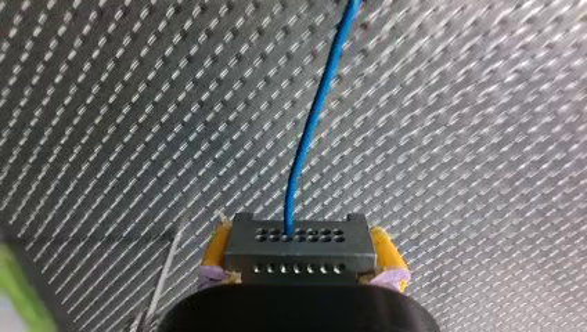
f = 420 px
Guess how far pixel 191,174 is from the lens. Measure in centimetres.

About 40.4 centimetres.

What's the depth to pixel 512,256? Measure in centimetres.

About 45.4 centimetres.

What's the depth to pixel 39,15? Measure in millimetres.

About 316 millimetres.

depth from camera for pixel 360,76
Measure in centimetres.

About 33.7 centimetres.

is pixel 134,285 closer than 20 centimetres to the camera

No.

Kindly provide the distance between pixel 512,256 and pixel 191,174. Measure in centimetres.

About 35.1 centimetres.

